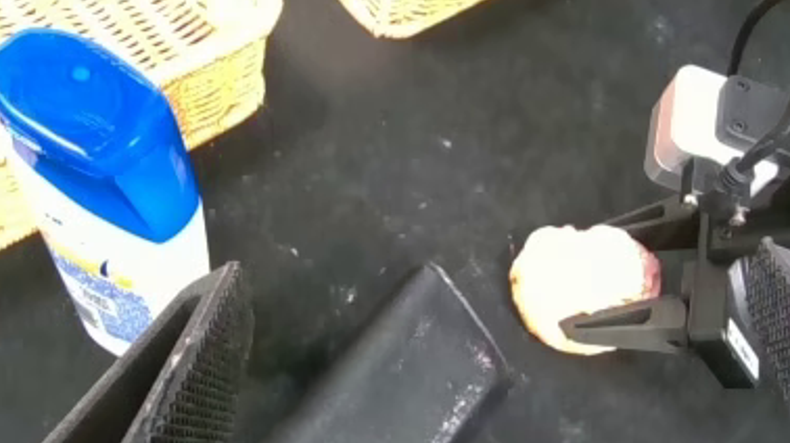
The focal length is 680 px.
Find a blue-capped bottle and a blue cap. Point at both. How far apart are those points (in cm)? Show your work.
Blue-capped bottle: pixel (103, 166), depth ≈ 16.5 cm
Blue cap: pixel (84, 111), depth ≈ 16.4 cm
Gap across the image ≈ 1.4 cm
Depth gap = 16.5 - 16.4 = 0.1 cm
Distance = √(gap across the image² + depth gap²) = √(1.4² + 0.1²) = 1.4 cm
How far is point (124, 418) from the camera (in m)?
0.085
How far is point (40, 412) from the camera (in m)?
0.280
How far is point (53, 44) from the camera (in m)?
0.168
